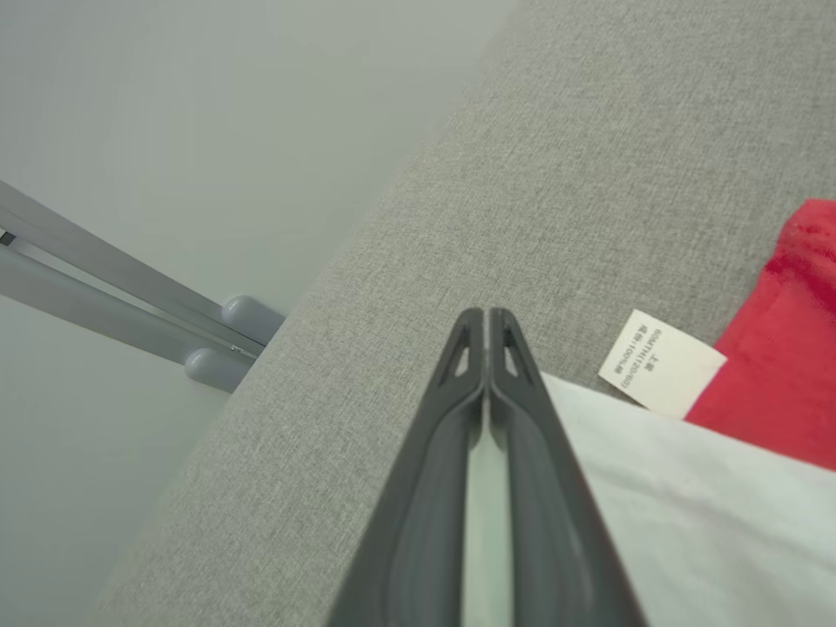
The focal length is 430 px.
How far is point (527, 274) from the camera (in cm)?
18.2
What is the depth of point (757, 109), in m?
0.177
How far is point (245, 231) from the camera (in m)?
0.489
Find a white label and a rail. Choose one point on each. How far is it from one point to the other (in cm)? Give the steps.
White label: pixel (660, 362), depth ~ 13.8 cm
Rail: pixel (89, 293), depth ~ 38.9 cm
Offset across the image ~ 42.4 cm
Depth offset = 38.9 - 13.8 = 25.1 cm
Total distance = sqrt(offset across the image**2 + depth offset**2) = sqrt(42.4**2 + 25.1**2) = 49.3 cm
